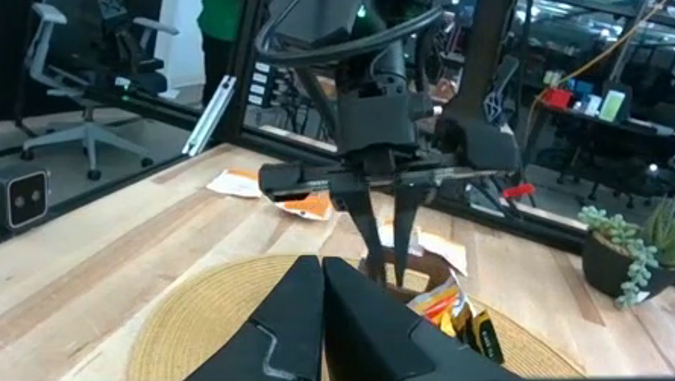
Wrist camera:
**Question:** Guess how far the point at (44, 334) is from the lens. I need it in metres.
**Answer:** 0.305 metres.

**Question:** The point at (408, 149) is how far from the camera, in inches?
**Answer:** 13.6 inches.

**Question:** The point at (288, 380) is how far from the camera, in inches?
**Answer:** 2.3 inches.

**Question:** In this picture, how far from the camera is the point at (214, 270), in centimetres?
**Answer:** 43.4 centimetres.

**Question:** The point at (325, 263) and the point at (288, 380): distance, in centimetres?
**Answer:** 4.5 centimetres.

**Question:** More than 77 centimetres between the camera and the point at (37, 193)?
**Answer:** No.

